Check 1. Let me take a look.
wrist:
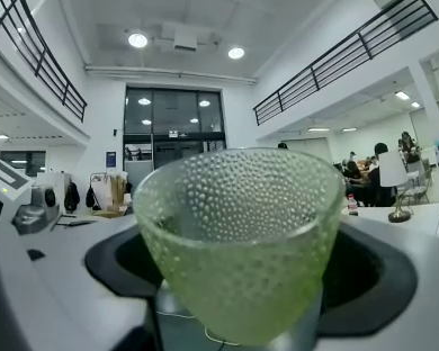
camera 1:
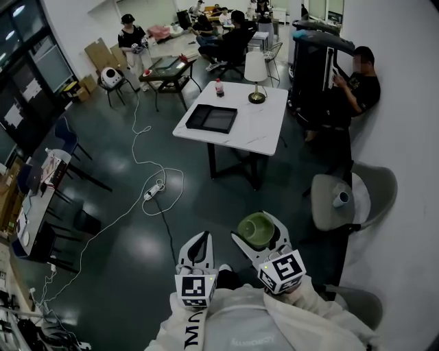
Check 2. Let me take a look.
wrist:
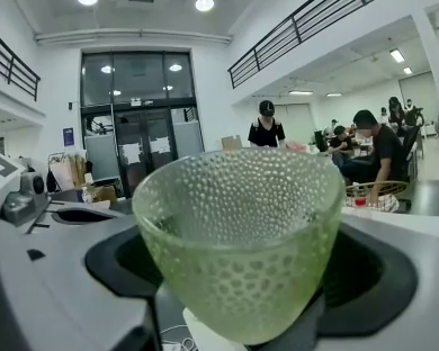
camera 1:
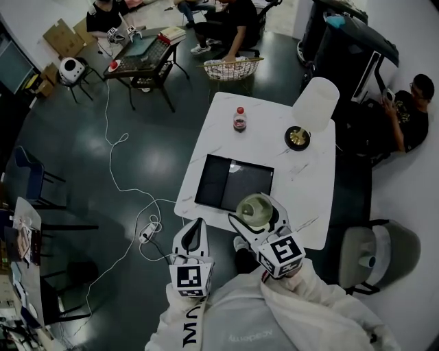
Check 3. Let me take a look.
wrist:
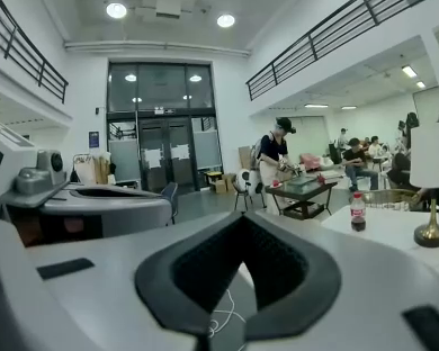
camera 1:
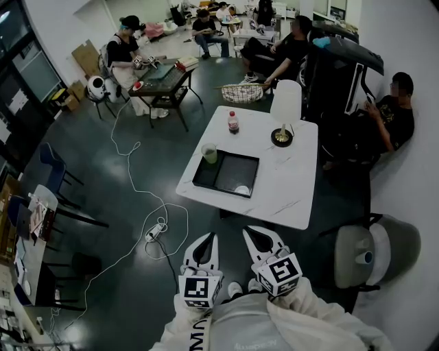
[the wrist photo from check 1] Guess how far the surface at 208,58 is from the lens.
5.13 m

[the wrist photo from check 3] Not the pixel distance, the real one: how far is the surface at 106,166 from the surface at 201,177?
2.92 m

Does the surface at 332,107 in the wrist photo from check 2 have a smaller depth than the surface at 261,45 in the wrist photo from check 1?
no

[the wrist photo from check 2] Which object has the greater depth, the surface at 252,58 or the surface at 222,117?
the surface at 222,117

